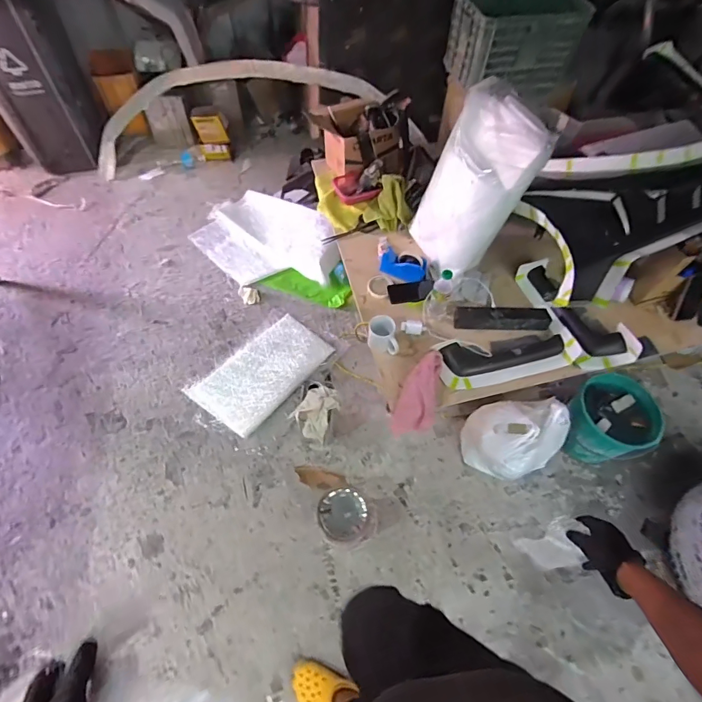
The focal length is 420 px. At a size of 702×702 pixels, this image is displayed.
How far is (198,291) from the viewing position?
1.902 metres

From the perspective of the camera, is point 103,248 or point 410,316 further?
point 103,248

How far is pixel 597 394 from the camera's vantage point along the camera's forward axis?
1.465 m

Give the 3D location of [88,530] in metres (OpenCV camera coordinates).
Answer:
(-0.865, 0.592, 1.379)

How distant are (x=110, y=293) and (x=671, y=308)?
2204 mm

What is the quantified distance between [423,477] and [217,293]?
1191 millimetres

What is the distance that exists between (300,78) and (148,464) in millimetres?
1896

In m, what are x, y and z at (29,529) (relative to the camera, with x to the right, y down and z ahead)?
(-1.053, 0.586, 1.374)

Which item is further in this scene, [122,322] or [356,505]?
[122,322]

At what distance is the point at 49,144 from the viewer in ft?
6.891

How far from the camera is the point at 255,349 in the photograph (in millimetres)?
1731

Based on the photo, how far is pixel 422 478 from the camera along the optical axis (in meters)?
1.518

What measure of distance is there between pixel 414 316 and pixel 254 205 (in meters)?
1.203

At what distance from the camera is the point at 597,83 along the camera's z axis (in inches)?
86.38

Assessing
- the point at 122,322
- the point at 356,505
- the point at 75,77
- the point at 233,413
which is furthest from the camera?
the point at 75,77

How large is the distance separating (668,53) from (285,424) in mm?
2526

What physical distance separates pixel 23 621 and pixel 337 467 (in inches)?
41.02

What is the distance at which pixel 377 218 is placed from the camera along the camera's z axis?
1565 mm

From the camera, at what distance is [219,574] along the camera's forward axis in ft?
4.374

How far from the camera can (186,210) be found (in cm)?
213.3

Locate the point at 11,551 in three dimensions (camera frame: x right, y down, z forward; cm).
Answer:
(-109.0, 64.5, 134.4)

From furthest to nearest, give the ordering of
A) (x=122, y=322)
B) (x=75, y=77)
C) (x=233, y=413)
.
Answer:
(x=75, y=77)
(x=122, y=322)
(x=233, y=413)

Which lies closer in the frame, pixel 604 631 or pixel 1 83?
pixel 604 631
